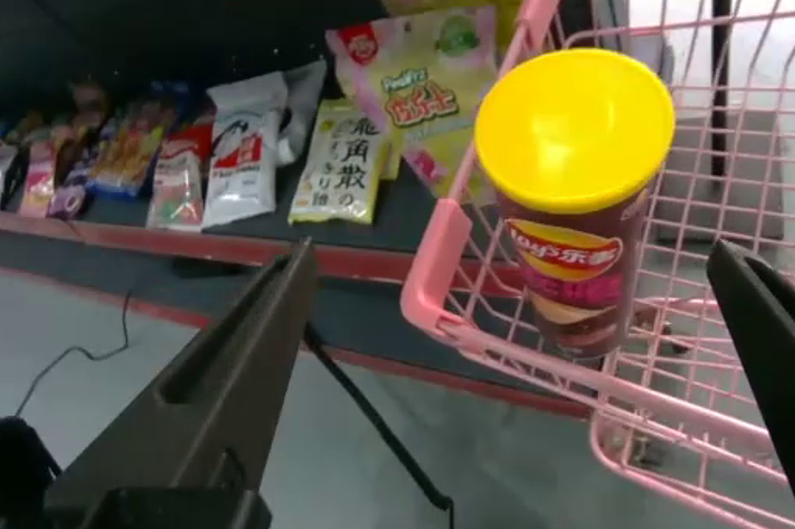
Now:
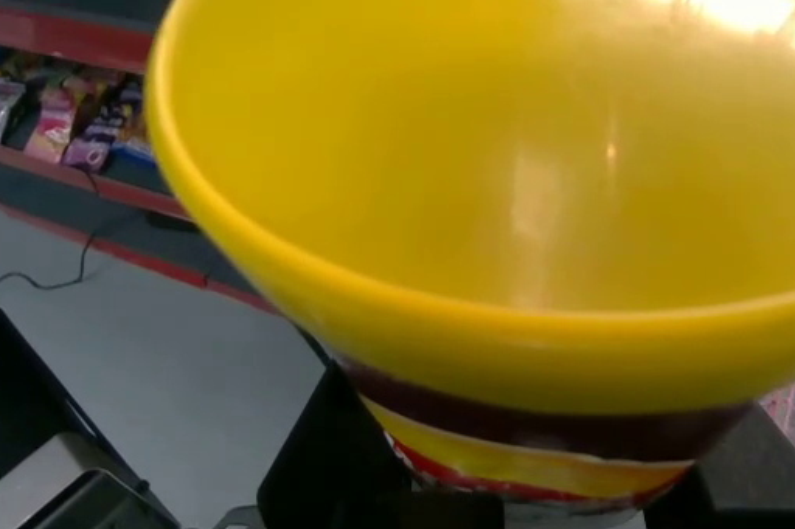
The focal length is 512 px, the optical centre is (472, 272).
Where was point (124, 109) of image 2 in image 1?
[100, 146]
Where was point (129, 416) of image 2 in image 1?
hidden
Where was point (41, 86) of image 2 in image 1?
[32, 143]
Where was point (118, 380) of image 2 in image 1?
hidden
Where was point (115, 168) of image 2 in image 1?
[96, 209]
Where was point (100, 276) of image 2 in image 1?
[143, 339]
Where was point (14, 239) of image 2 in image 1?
[70, 315]
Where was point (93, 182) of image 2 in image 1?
[75, 229]
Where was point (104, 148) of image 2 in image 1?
[81, 190]
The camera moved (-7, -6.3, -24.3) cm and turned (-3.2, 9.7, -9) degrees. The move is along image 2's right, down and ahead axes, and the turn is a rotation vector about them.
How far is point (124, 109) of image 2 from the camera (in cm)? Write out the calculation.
Same point in image 1: (100, 146)
Lens distortion: small
With the camera's turn undone = (100, 146) rotated by (3.2, -9.7, 9) degrees = (-29, 18)
Disparity in x = -29 - 124 = -153 px
Pixels from centre = -29 - 472 = -501 px
Depth = (focal length · move right - pixels from centre · move ahead) / disparity = (512 · (-7) - (-501) · (-24.3)) / (-153) = (-3584 - 12174.3) / (-153) = -15758.3 / (-153) = 103.0 cm
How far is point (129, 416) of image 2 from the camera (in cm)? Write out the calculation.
Same point in image 1: hidden, so can't triangulate
Depth ≈ 130.8 cm
